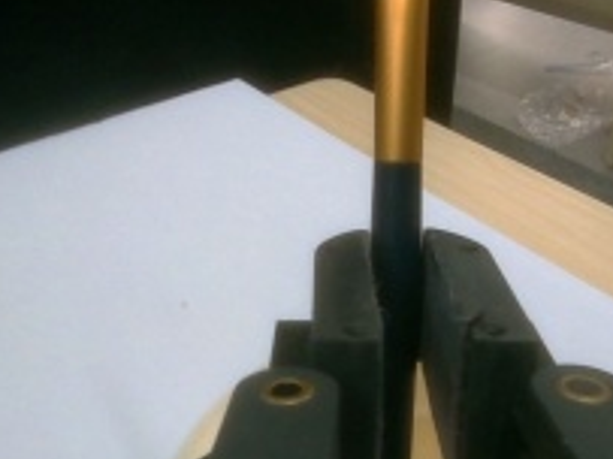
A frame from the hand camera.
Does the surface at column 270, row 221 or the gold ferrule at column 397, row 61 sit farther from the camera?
The surface at column 270, row 221 is the more distant one.
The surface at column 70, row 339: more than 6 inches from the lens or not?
Yes.
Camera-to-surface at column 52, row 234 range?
It's about 15.3 inches away.
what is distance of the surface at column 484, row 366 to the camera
It's about 3.0 inches away.
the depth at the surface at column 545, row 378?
Around 2.8 inches.
